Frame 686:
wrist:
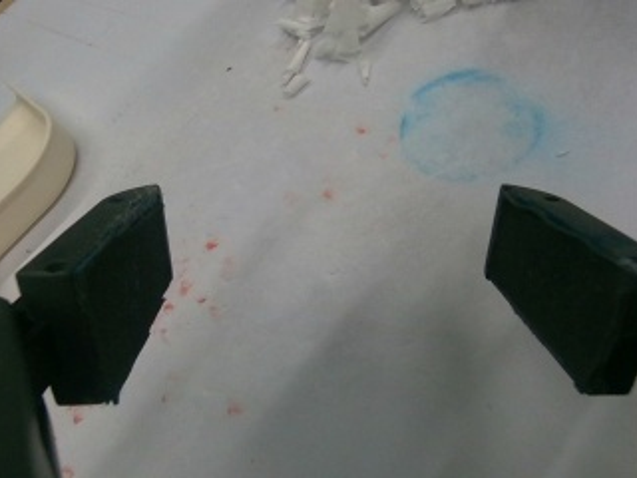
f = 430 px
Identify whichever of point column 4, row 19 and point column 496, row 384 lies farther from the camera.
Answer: point column 4, row 19
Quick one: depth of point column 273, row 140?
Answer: about 17.3 cm
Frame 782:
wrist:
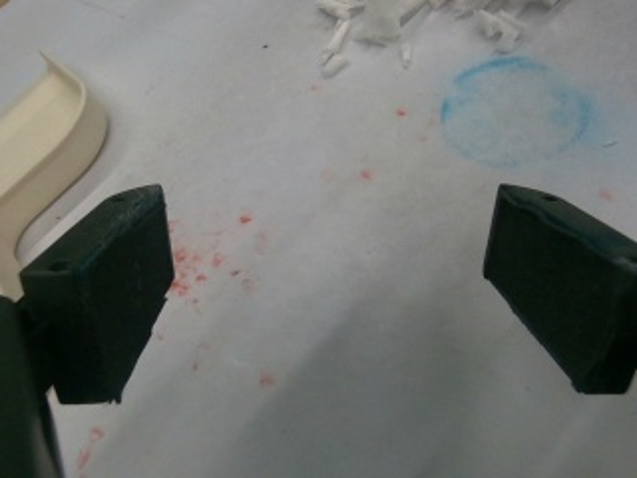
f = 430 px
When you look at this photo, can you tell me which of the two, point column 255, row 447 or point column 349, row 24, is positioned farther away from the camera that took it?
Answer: point column 349, row 24
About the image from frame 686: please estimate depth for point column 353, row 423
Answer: about 11.3 cm
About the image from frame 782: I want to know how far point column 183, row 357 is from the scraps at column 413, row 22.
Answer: about 16.0 cm
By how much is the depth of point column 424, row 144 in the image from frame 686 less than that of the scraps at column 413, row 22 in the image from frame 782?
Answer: 3.4 cm
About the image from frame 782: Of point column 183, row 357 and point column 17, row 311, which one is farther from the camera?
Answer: point column 183, row 357
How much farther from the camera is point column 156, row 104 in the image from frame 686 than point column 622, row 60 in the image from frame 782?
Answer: 6.6 cm
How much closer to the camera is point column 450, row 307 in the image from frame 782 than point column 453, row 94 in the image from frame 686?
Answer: 3.5 cm
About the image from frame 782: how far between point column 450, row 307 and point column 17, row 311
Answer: about 10.1 cm
